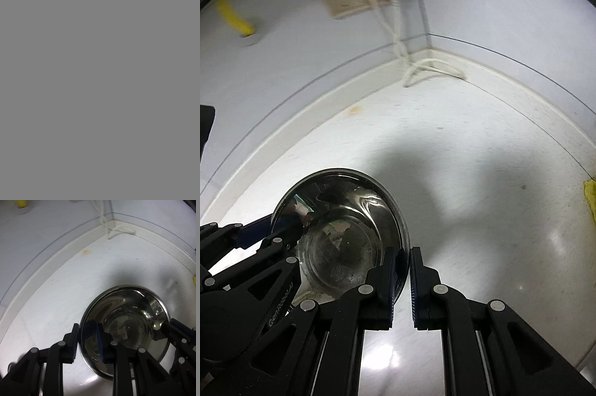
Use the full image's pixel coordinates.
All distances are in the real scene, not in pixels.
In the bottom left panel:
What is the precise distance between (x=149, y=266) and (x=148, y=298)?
16.9cm

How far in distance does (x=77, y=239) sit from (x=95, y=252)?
0.290 feet

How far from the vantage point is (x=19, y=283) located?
0.24 m

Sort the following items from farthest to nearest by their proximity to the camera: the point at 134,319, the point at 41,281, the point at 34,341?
the point at 41,281 → the point at 34,341 → the point at 134,319

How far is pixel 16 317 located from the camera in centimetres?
26.5

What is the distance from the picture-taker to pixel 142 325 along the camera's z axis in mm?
142

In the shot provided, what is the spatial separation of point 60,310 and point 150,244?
1.368 ft

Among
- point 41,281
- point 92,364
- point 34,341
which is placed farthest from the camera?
point 41,281

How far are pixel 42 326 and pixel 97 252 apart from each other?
1.021ft

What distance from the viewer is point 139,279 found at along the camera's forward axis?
242mm

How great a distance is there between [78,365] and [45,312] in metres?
0.17

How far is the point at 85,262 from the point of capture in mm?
307

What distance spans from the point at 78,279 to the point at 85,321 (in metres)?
0.19

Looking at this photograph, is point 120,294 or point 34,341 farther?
point 34,341

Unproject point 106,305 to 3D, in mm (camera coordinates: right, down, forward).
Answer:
(13, 11, 150)

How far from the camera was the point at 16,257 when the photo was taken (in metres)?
0.19

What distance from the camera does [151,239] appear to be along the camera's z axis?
0.30m

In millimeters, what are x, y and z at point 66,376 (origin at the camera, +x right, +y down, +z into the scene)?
(-75, 199, 167)

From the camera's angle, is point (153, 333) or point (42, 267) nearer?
point (153, 333)

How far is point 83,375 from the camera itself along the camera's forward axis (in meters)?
0.16

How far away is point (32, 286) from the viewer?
0.28 meters

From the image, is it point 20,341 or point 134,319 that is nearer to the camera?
point 134,319

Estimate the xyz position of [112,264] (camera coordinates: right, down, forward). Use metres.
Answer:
(0.047, -0.107, 0.282)
